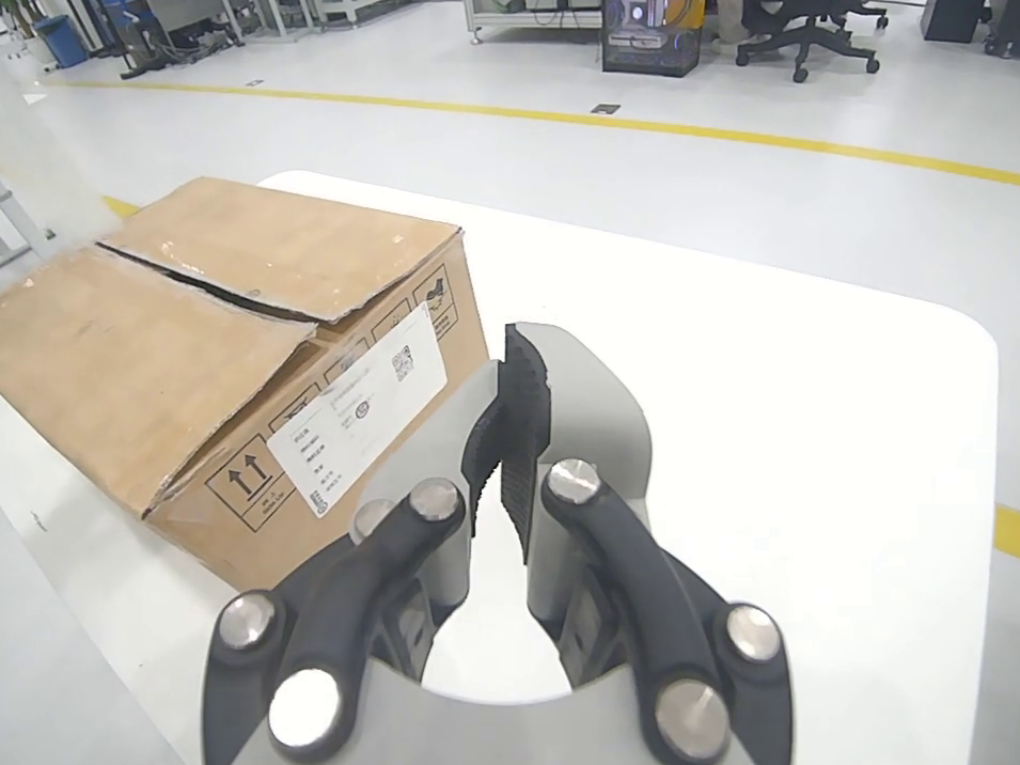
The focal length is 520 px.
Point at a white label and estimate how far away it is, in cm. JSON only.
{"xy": [360, 410], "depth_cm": 31.3}
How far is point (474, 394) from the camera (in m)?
0.119
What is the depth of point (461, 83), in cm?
290.4
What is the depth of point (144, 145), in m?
3.005
